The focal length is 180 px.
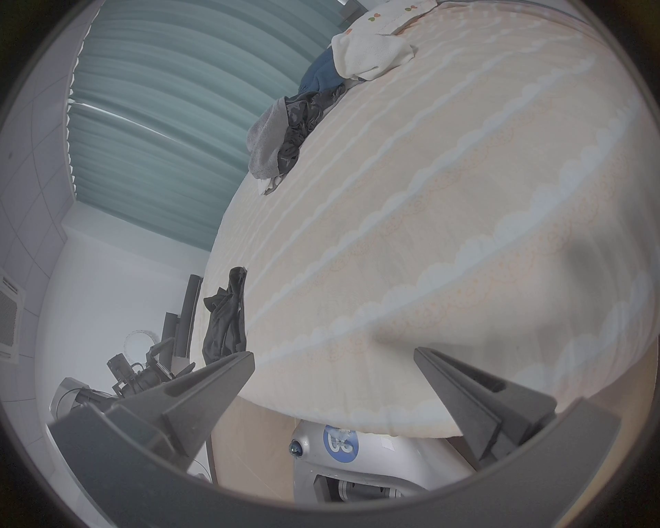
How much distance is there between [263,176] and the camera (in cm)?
39.5

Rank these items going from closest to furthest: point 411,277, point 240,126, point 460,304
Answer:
point 460,304
point 411,277
point 240,126

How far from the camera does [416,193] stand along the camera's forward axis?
131 millimetres

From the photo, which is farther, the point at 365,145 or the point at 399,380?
the point at 365,145

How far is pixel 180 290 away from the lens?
7.065ft

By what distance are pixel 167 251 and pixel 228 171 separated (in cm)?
163.2

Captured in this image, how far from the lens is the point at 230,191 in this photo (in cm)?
178.5

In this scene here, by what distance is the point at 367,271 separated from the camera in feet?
0.482

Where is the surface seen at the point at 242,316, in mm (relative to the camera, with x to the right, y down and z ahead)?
(-180, 108, 338)

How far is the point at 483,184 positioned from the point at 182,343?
291.3 cm

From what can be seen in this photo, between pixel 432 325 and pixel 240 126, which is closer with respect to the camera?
pixel 432 325

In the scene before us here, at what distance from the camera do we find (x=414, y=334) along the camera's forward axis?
0.103 metres

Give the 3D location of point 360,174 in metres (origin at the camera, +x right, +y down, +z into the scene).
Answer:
(0.036, -0.105, 0.193)

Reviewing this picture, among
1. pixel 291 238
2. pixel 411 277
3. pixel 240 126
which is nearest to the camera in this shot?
pixel 411 277

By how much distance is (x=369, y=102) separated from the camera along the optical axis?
0.770 feet

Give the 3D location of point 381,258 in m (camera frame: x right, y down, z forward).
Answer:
(0.042, -0.004, 0.140)

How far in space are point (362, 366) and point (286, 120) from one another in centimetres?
51.7

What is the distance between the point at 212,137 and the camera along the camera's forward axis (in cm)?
123.5

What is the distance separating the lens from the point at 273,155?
0.372 meters

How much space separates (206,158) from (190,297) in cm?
188.6

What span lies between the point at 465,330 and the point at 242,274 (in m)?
0.427

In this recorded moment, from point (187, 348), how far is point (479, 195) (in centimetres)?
290.4

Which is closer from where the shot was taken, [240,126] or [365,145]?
[365,145]
